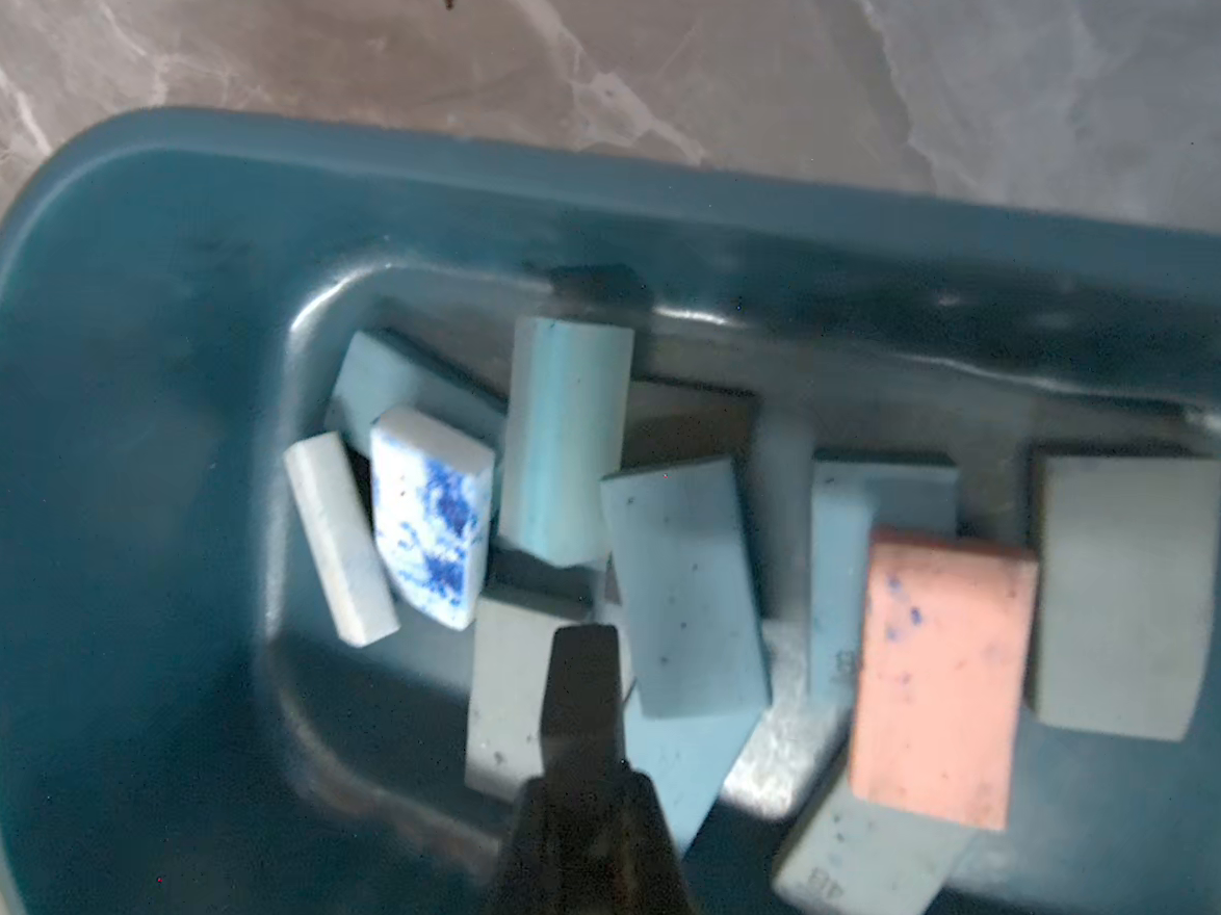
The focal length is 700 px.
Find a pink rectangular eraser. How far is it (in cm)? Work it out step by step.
Location: (950, 601)
Opposite edges: (921, 813), (957, 541)
Apparent span = sqrt((957 - 921)^2 + (813 - 541)^2) = 274 px
True span: about 4.5 cm
Distance = focal length * true span / apparent span = 700 * 4.5 / 274 = 11.5 cm
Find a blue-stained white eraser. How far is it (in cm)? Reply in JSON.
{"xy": [430, 467], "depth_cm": 13.4}
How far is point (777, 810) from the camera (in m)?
0.149
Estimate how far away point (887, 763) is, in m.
0.120
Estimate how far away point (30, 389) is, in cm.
12.5
